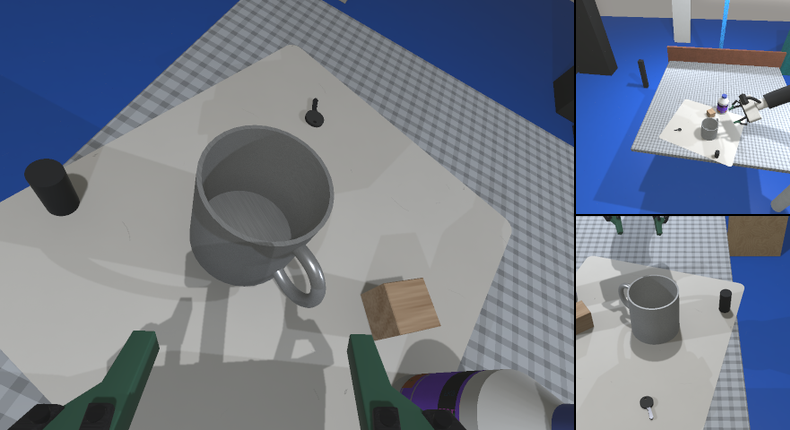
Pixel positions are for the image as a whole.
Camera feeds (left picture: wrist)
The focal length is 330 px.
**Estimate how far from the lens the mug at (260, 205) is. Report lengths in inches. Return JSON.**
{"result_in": 11.8}

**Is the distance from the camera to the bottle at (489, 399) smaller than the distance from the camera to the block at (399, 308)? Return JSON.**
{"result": true}

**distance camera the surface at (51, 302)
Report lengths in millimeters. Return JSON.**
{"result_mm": 223}

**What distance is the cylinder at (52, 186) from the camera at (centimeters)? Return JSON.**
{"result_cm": 21.7}

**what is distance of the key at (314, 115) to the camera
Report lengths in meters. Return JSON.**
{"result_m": 0.374}

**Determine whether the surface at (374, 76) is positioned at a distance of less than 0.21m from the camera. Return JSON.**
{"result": false}

